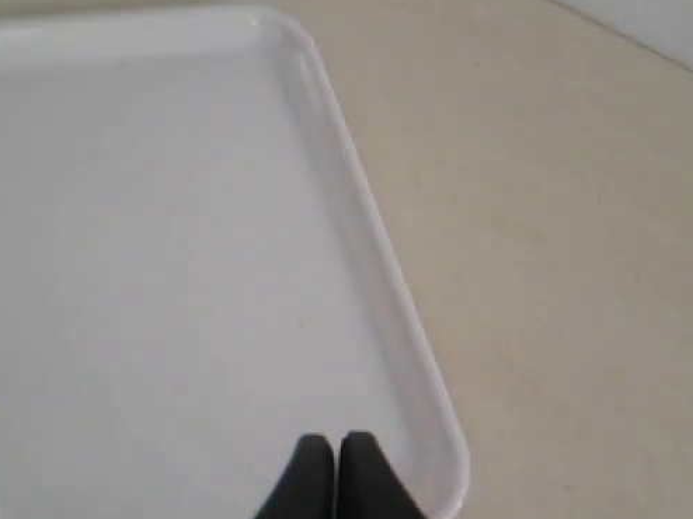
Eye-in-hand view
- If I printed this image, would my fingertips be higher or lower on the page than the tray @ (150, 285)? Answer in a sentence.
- In the image, the fingertips appear lower than the tray @ (150, 285).
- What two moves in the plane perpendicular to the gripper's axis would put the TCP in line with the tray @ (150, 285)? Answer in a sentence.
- Go 7.6 centimeters to the left and 2.2 centimeters down.
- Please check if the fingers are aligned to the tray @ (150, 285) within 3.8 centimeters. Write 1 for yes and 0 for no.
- 0
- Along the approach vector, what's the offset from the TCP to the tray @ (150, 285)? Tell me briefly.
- 16.8 centimeters along the approach axis.
